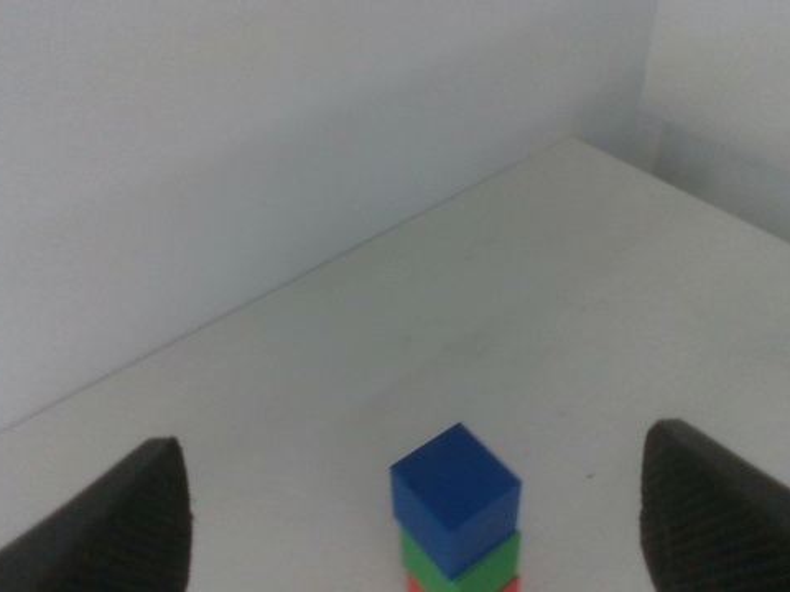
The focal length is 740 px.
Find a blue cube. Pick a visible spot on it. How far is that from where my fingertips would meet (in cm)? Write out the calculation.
Where the fingertips would meet: at (429, 478), depth ≈ 11.9 cm
Blue cube: at (455, 487), depth ≈ 38.5 cm
Forward = object depth - fingertip depth = 38.5 - 11.9 = 26.6 cm
Right of the fingertips ≈ 2.1 cm
Down from the fingertips ≈ 6.9 cm
Distance = √(forward² + right² + down²) = √(26.6² + 2.1² + 6.9²) = 27.6 cm
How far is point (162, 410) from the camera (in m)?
0.653
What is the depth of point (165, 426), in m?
0.639
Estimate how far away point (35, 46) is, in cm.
48.6
